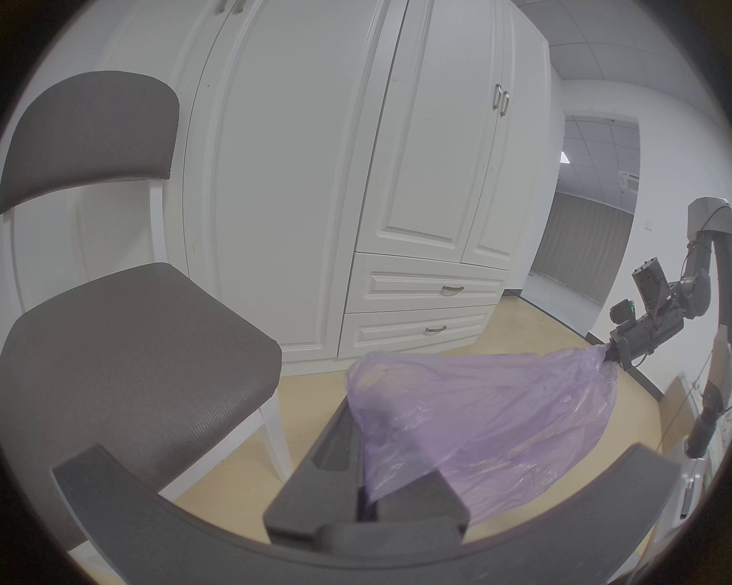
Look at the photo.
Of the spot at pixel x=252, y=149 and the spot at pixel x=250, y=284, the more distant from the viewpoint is the spot at pixel x=250, y=284.
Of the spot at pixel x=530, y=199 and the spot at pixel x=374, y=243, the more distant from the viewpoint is the spot at pixel x=530, y=199.
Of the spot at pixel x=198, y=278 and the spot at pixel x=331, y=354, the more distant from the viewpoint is the spot at pixel x=331, y=354.
